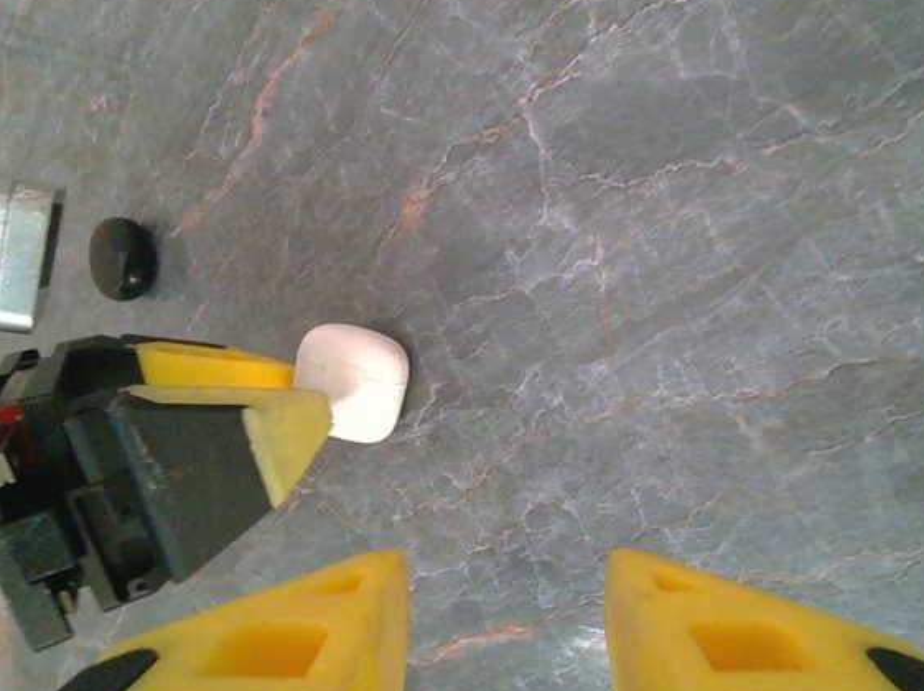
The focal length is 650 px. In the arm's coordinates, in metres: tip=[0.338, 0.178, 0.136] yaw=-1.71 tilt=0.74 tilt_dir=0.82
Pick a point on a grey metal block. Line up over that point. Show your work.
Grey metal block: pixel (9, 254)
Spot straight below the gripper: (750, 440)
Gap right in the picture ≈ -0.163 m
Gap up in the picture ≈ 0.054 m
Picture right, in the arm's axes = (cos(yaw), sin(yaw)) = (cos(-1.71), sin(-1.71)) = (-0.139, -0.990)
Picture up, in the arm's axes = (-sin(yaw), cos(yaw)) = (0.990, -0.139)
Move = gap right × picture right + gap up × picture up = -0.163 × (-0.139, -0.990) + 0.054 × (0.990, -0.139) = (0.076, 0.154) m
Target = tip + move = (0.338, 0.178) + (0.076, 0.154) = (0.414, 0.332) m
Distance to move = √(0.076² + 0.154²) = 0.172 m
Lined up to begin with (within 0.02 m)? 0.172 ≥ 0.02, so no
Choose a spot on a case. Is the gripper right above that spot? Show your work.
Case: pixel (354, 379)
Spot straight below the gripper: (750, 440)
Gap right in the picture ≈ -0.144 m
Gap up in the picture ≈ 0.010 m
Picture right, in the arm's axes = (cos(yaw), sin(yaw)) = (cos(-1.71), sin(-1.71)) = (-0.139, -0.990)
Picture up, in the arm's axes = (-sin(yaw), cos(yaw)) = (0.990, -0.139)
Move = gap right × picture right + gap up × picture up = -0.144 × (-0.139, -0.990) + 0.010 × (0.990, -0.139) = (0.030, 0.141) m
Target = tip + move = (0.338, 0.178) + (0.030, 0.141) = (0.368, 0.319) m
Distance to move = √(0.030² + 0.141²) = 0.144 m
Lined up (within 0.02 m)? 0.144 ≥ 0.02, so no
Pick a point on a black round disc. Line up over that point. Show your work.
Black round disc: pixel (121, 257)
Spot straight below the gripper: (750, 440)
Gap right in the picture ≈ -0.339 m
Gap up in the picture ≈ 0.067 m
Picture right, in the arm's axes = (cos(yaw), sin(yaw)) = (cos(-1.71), sin(-1.71)) = (-0.139, -0.990)
Picture up, in the arm's axes = (-sin(yaw), cos(yaw)) = (0.990, -0.139)
Move = gap right × picture right + gap up × picture up = -0.339 × (-0.139, -0.990) + 0.067 × (0.990, -0.139) = (0.113, 0.326) m
Target = tip + move = (0.338, 0.178) + (0.113, 0.326) = (0.451, 0.504) m
Distance to move = √(0.113² + 0.326²) = 0.345 m
Lined up to begin with (within 0.02 m)? 0.345 ≥ 0.02, so no
